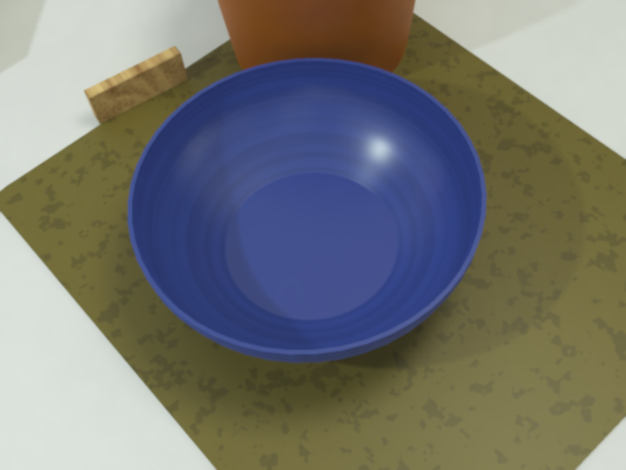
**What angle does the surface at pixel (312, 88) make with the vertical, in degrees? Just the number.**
26

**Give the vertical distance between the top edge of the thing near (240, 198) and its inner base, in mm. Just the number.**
51

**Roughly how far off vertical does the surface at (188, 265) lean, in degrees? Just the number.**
51

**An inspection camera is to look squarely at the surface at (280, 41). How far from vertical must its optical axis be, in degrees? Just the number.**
85

